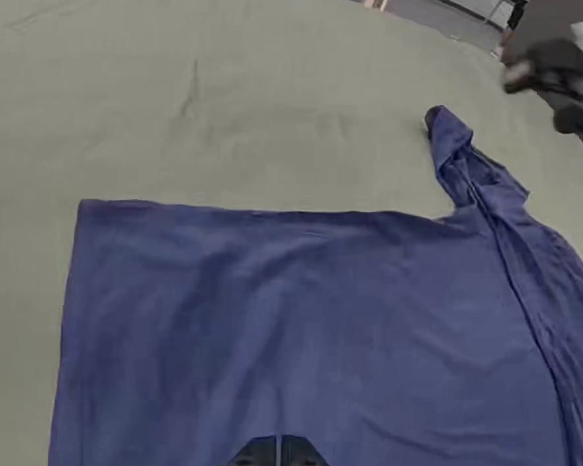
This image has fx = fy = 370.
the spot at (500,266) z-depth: 38.8 cm.
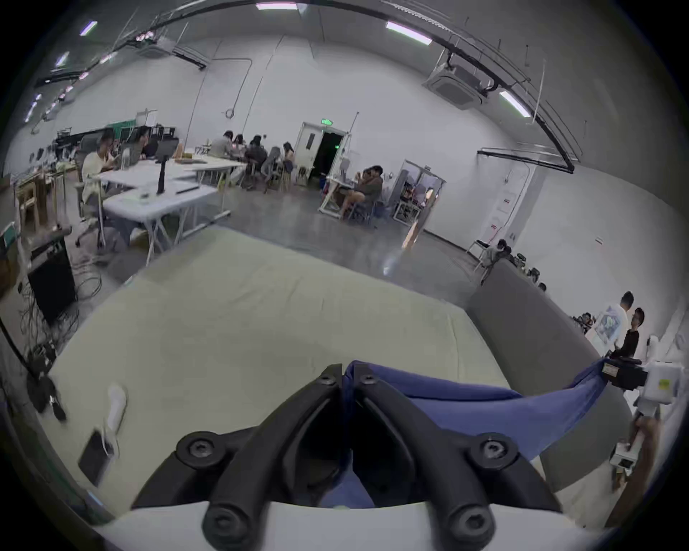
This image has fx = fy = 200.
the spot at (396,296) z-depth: 123.3 cm.
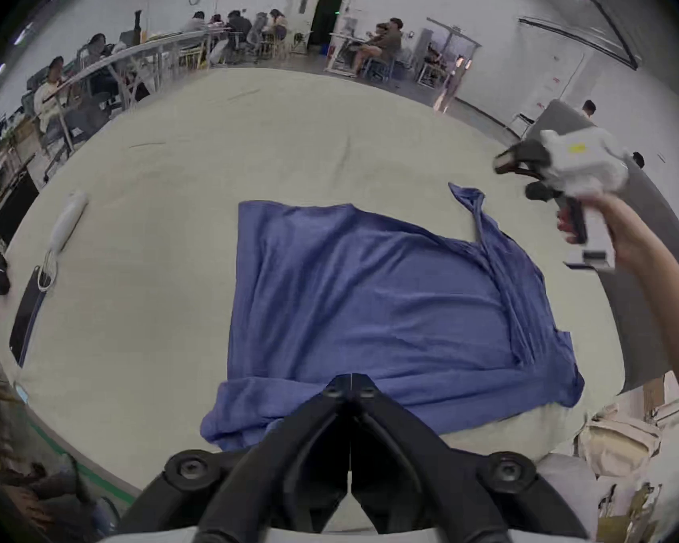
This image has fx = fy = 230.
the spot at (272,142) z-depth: 40.5 cm.
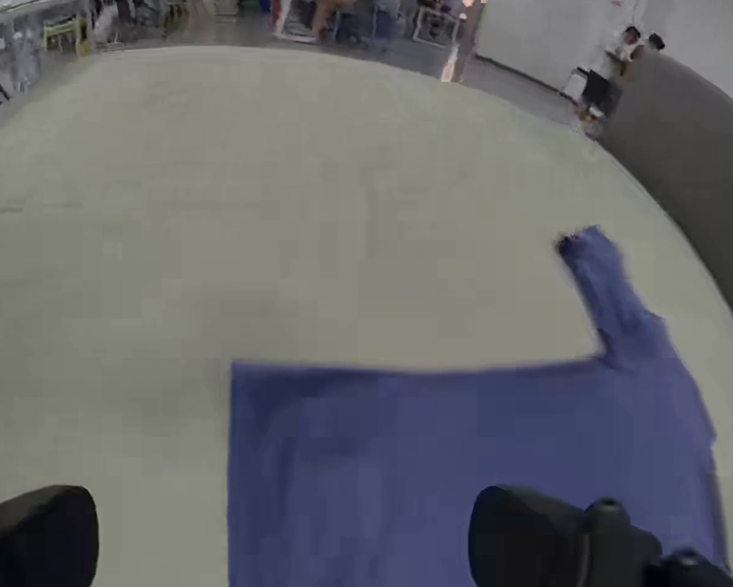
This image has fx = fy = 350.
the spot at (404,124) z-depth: 60.2 cm.
